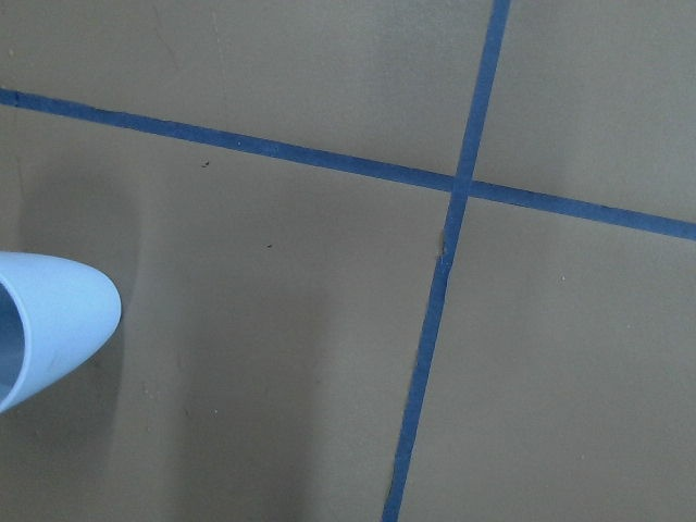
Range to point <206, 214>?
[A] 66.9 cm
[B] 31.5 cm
B
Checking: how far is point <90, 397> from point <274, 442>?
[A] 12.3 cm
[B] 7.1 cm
A
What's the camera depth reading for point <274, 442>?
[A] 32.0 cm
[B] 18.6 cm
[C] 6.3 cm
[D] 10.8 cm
A
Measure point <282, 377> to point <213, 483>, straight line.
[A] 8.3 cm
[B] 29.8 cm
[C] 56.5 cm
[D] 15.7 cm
A
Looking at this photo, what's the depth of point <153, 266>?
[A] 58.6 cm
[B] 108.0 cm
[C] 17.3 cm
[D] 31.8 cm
D
